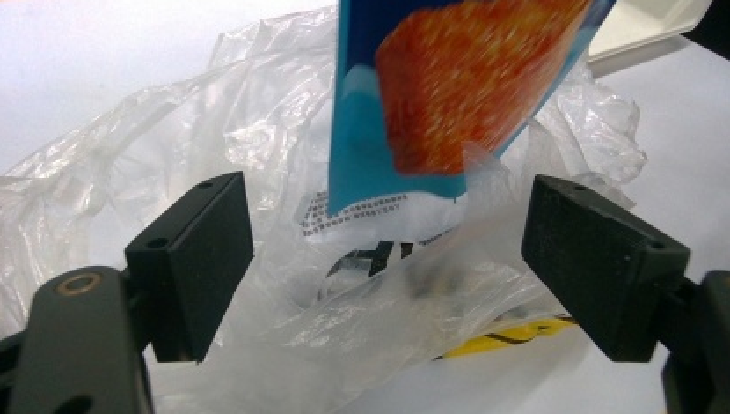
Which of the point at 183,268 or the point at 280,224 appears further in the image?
the point at 280,224

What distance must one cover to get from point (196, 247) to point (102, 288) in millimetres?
17

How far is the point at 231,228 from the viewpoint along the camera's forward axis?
95mm

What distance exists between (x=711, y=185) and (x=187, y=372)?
0.405 meters

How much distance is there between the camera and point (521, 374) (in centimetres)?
19.2

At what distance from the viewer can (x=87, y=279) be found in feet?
0.220

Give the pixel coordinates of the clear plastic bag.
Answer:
(166, 161)

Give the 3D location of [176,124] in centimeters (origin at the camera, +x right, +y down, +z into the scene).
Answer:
(-12.3, -5.4, 24.8)

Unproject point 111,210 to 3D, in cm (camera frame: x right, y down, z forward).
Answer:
(-14.3, 0.2, 21.3)

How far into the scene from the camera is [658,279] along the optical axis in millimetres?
71

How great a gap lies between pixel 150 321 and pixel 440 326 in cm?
15.0

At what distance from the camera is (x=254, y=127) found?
0.251 metres

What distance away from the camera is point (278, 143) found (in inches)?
9.74

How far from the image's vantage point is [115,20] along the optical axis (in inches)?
12.71

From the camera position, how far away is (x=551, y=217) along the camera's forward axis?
0.095 metres

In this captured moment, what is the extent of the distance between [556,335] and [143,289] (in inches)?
8.23

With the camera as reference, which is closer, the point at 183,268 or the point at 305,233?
the point at 183,268

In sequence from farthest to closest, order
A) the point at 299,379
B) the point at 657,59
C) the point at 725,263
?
1. the point at 657,59
2. the point at 725,263
3. the point at 299,379
